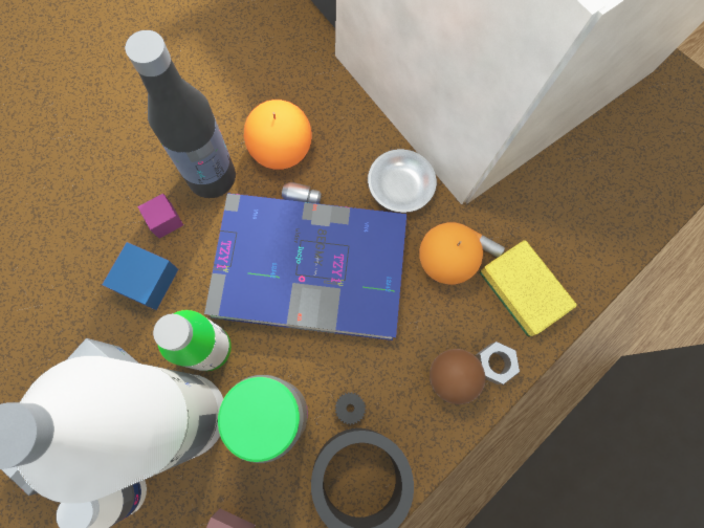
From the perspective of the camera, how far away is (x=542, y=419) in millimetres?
1323

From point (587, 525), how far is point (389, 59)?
83.0 cm

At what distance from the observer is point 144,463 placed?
30.7cm

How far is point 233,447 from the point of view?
39.6 cm

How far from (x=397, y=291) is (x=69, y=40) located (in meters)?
0.544

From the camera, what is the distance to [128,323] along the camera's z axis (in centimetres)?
55.1

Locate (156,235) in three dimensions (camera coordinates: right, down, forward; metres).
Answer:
(-0.226, -0.033, 0.567)

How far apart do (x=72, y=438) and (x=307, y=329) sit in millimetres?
317

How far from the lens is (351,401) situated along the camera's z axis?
21.02 inches

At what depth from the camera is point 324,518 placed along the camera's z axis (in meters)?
0.466

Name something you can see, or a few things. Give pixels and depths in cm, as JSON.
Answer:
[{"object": "bottle", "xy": [192, 341], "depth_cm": 43.3}, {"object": "book", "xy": [308, 266], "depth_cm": 55.0}]

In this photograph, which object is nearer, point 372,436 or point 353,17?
point 372,436

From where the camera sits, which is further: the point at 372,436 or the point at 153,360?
the point at 153,360

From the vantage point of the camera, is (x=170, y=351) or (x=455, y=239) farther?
(x=455, y=239)

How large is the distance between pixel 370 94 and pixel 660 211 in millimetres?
382

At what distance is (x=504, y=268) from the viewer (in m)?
0.564

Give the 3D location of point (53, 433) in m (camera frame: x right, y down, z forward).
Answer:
(-0.150, 0.085, 0.245)

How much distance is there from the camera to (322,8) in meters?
0.652
